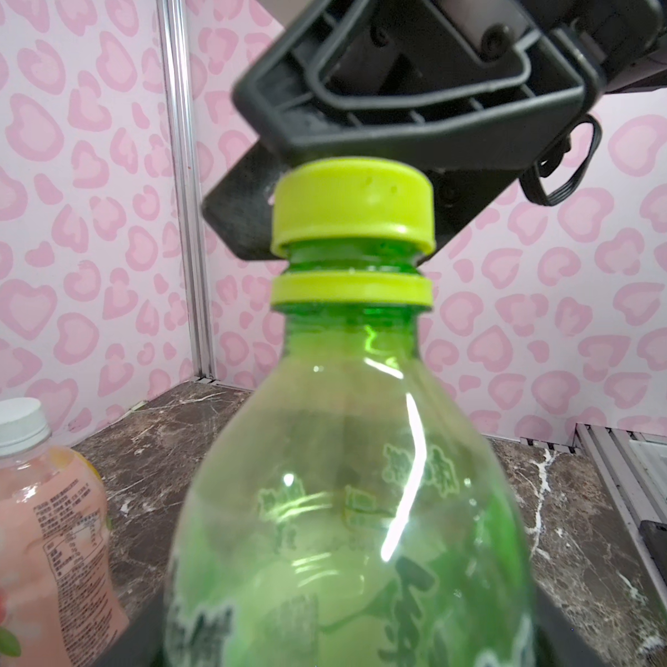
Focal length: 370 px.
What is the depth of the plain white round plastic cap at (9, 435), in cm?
20.2
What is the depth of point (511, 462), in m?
0.522
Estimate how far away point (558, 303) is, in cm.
59.1
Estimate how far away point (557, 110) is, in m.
0.089
